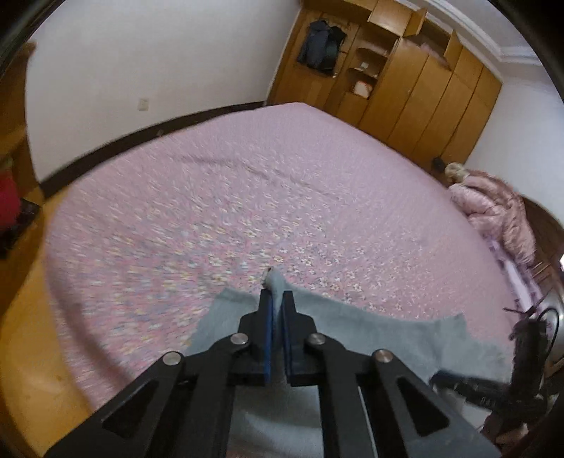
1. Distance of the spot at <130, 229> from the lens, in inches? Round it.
7
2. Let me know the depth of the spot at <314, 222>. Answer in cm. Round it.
28
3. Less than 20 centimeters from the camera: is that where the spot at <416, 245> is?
no
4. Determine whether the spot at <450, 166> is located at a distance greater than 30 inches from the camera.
yes
